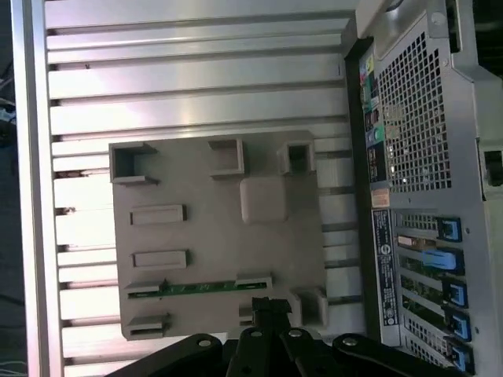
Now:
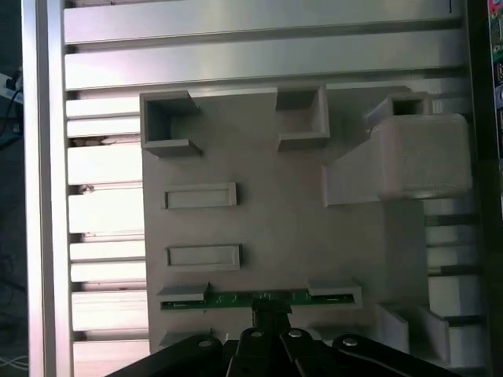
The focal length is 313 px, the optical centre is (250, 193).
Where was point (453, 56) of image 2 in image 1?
[340, 107]
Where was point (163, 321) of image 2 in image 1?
[130, 308]
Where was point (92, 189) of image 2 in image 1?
[74, 210]
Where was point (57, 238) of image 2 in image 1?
[47, 249]
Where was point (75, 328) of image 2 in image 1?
[62, 318]
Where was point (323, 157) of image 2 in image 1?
[247, 183]
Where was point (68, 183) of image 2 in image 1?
[55, 207]
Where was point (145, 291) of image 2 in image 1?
[117, 287]
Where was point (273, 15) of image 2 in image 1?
[209, 77]
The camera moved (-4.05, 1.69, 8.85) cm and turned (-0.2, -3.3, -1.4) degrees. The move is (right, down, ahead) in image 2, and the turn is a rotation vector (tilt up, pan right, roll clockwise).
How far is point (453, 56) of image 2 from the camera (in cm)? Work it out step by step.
Match in image 1: (340, 107)
Lens distortion: small
With the camera's turn undone = (340, 107) rotated by (0.2, 3.3, 1.4) degrees = (362, 107)
Shift in x = 362 - 453 = -91 px
Pixels from centre = 362 - 250 = 112 px
Depth = (focal length × move right - pixels from centre × move ahead) / shift = (313 × (-4.05) - 112 × 8.85) / (-91) = (-1267.65 - 991.2) / (-91) = -2258.85 / (-91) = 24.8 cm
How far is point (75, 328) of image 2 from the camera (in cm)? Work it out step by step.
Match in image 1: (62, 318)
Lens distortion: small
With the camera's turn undone = (62, 318) rotated by (0.2, 3.3, 1.4) degrees = (83, 308)
Shift in y = 308 - 328 = -20 px
Pixels from centre = 308 - 193 = 115 px
Depth = (focal length × move down - pixels from centre × move ahead) / shift = (313 × 1.69 - 115 × 8.85) / (-20) = (528.97 - 1017.75) / (-20) = -488.78 / (-20) = 24.4 cm
